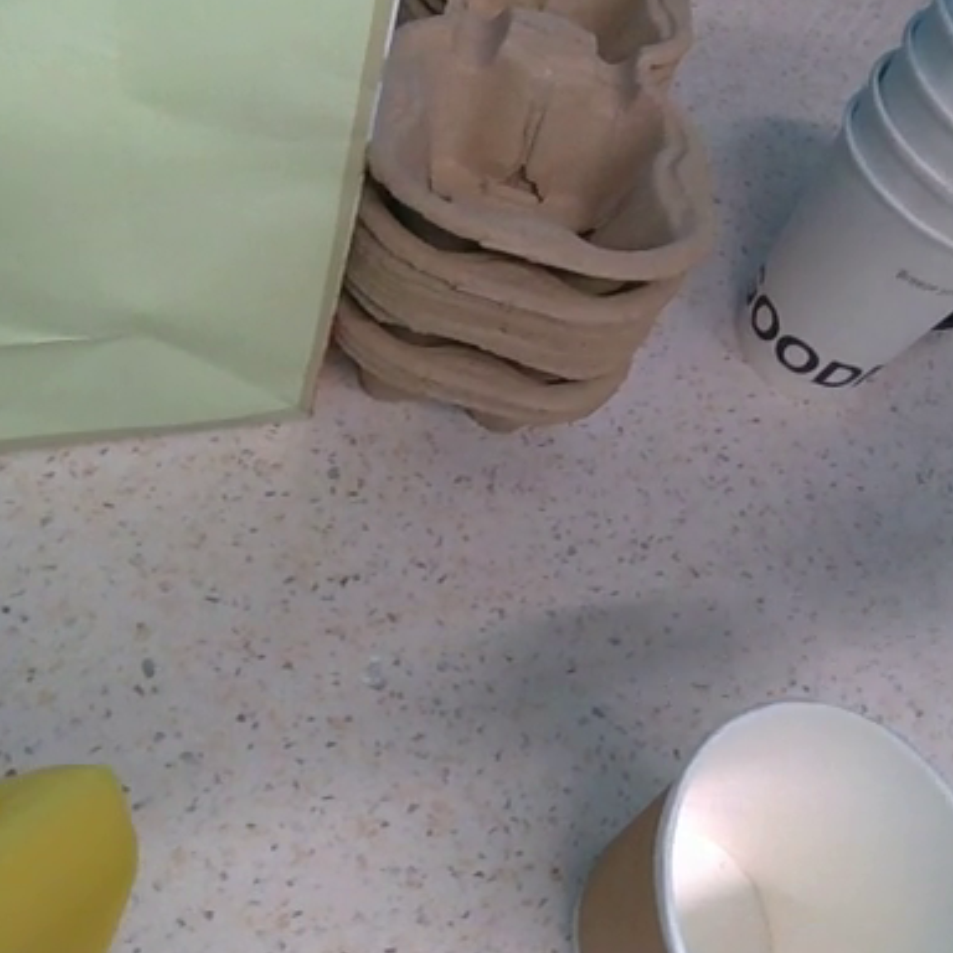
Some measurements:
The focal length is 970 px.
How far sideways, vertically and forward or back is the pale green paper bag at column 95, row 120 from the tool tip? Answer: left 0.109 m, up 0.046 m, forward 0.146 m
